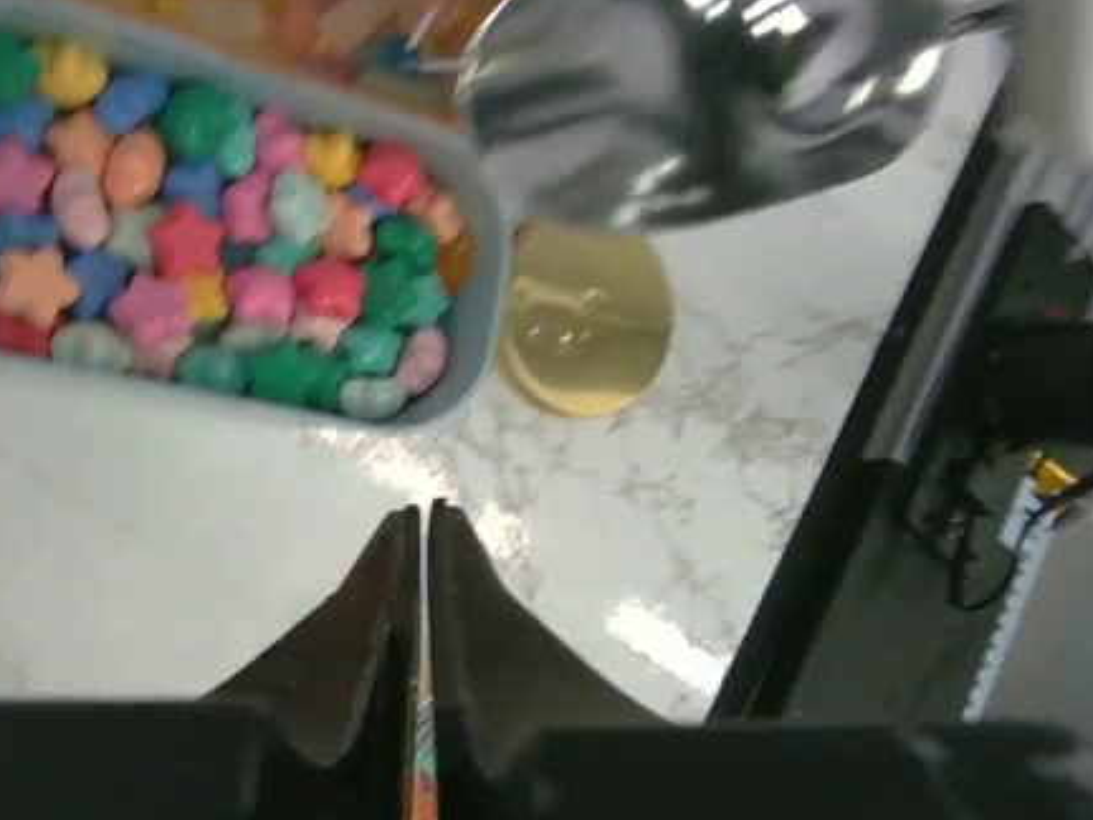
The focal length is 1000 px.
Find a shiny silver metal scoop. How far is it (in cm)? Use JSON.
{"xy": [697, 69], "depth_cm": 21.9}
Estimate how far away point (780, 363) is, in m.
0.453
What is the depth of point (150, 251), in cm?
30.6
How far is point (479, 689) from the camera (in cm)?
7.9
